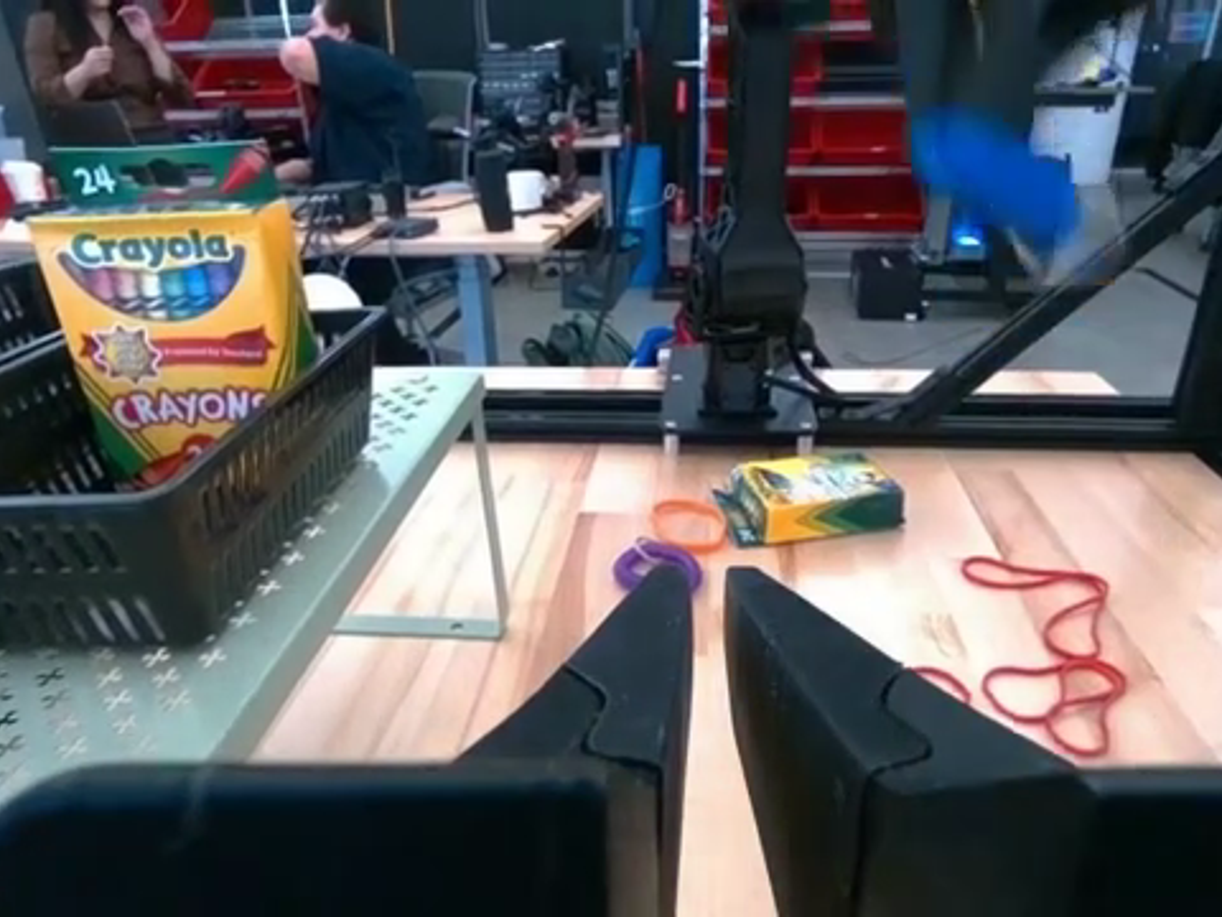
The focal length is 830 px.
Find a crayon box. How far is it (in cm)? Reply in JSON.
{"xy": [171, 276], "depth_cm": 25.8}
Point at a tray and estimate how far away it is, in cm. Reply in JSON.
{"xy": [6, 556], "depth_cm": 18.9}
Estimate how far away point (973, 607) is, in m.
0.467
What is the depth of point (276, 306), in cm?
26.7
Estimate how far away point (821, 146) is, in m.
3.621
